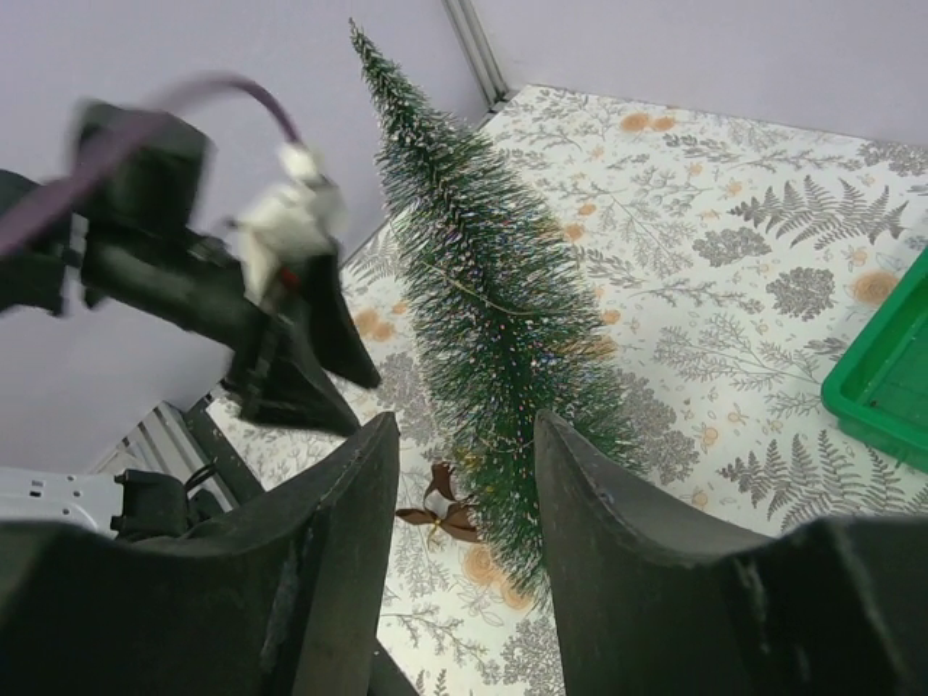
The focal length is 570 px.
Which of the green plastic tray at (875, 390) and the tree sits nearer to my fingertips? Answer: tree
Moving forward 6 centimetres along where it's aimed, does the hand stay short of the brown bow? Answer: yep
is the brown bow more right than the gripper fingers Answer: nope
